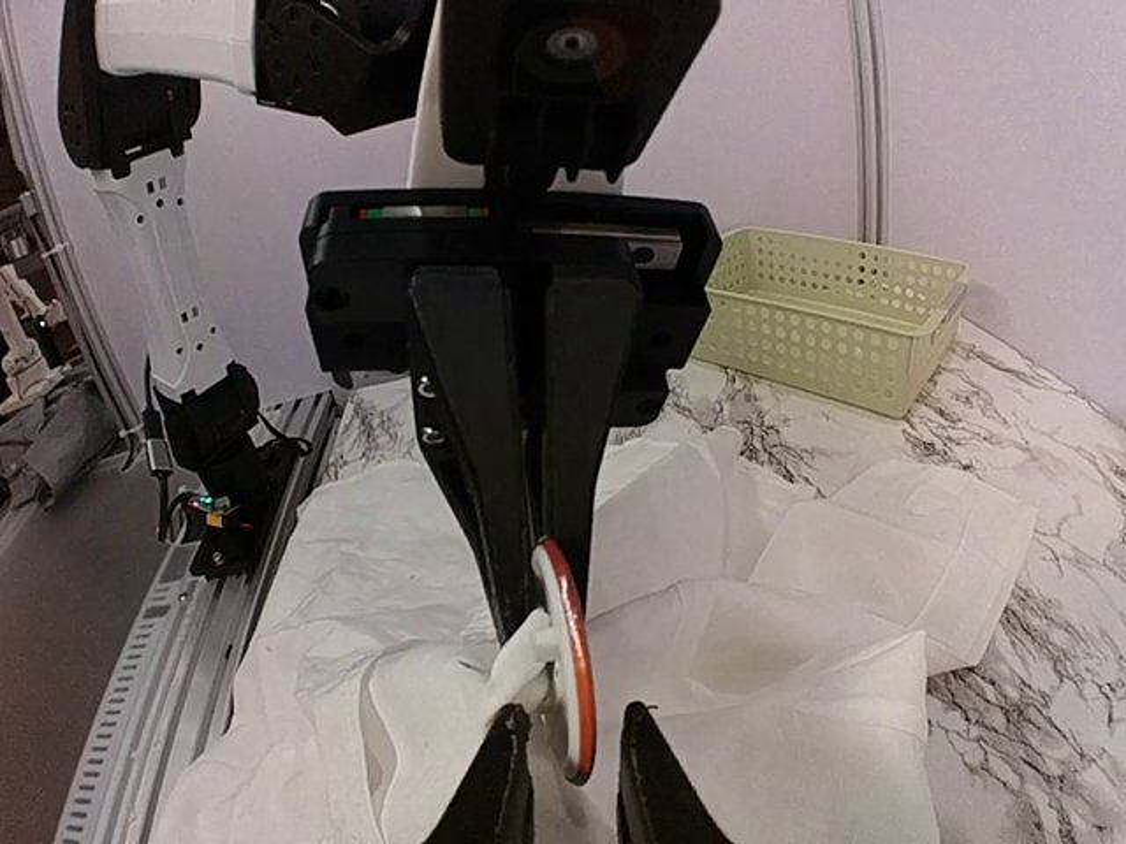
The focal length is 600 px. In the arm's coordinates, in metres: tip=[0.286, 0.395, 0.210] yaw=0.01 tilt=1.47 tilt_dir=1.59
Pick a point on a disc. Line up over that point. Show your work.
Disc: pixel (556, 567)
Going straight down, the gripper lands at: (572, 728)
Error right in the image ≈ 0.001 m
Error up in the image ≈ 0.015 m
Image right, in the arm's axes = (cos(yaw), sin(yaw)) = (cos(0.01), sin(0.01)) = (1.000, 0.010)
Image up, in the arm's axes = (-sin(yaw), cos(yaw)) = (-0.010, 1.000)
Move = error right × image right + error up × image up = 0.001 × (1.000, 0.010) + 0.015 × (-0.010, 1.000) = (0.001, 0.015) m
Target = tip + move = (0.286, 0.395) + (0.001, 0.015) = (0.287, 0.410) m
Length of the move = √(0.001² + 0.015²) = 0.015 m
Lined up before moving (within 0.02 m)? 0.015 < 0.02, so yes
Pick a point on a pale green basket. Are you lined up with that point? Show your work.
Pale green basket: pixel (847, 320)
Going straight down, the gripper lands at: (572, 728)
Error right in the image ≈ 0.211 m
Error up in the image ≈ 0.355 m
Image right, in the arm's axes = (cos(yaw), sin(yaw)) = (cos(0.01), sin(0.01)) = (1.000, 0.010)
Image up, in the arm's axes = (-sin(yaw), cos(yaw)) = (-0.010, 1.000)
Move = error right × image right + error up × image up = 0.211 × (1.000, 0.010) + 0.355 × (-0.010, 1.000) = (0.207, 0.357) m
Target = tip + move = (0.286, 0.395) + (0.207, 0.357) = (0.493, 0.752) m
Length of the move = √(0.207² + 0.357²) = 0.413 m
Lined up (within 0.02 m)? 0.413 ≥ 0.02, so no
